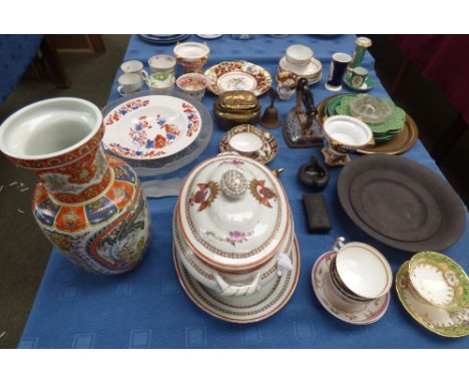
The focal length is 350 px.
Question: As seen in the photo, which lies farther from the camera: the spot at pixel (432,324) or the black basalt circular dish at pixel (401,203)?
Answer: black basalt circular dish at pixel (401,203)

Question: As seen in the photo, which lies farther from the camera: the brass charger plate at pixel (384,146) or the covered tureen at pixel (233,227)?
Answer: brass charger plate

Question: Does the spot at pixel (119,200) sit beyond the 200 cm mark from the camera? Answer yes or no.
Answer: No

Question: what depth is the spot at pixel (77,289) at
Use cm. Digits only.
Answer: 76.1

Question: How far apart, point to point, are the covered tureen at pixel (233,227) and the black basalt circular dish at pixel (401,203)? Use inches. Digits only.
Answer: 19.0

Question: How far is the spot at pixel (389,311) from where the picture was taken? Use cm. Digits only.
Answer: 74.7

